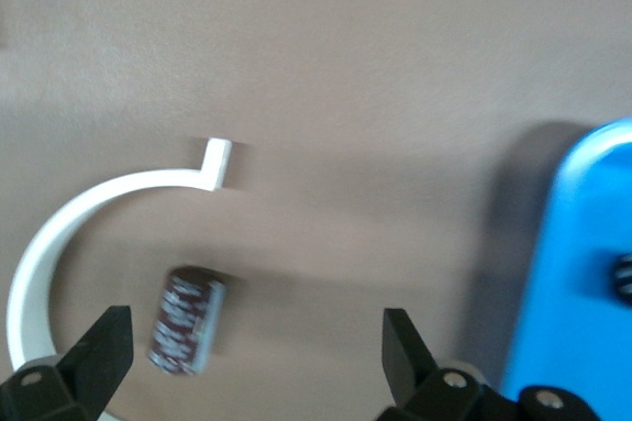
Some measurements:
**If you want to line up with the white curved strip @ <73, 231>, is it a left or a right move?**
left

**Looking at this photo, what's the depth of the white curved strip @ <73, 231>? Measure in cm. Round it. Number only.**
23

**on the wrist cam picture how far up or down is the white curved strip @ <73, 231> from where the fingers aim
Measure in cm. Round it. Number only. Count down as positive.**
-2

